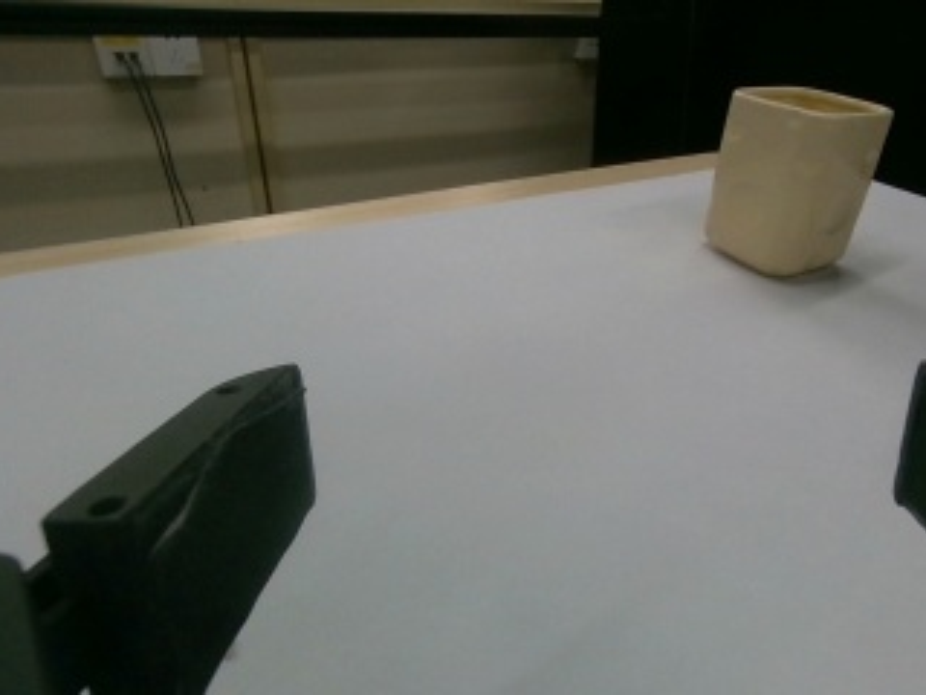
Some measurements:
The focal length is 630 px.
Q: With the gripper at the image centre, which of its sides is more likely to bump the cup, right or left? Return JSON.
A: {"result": "right"}
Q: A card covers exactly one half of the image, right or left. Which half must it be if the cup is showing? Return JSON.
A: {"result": "left"}
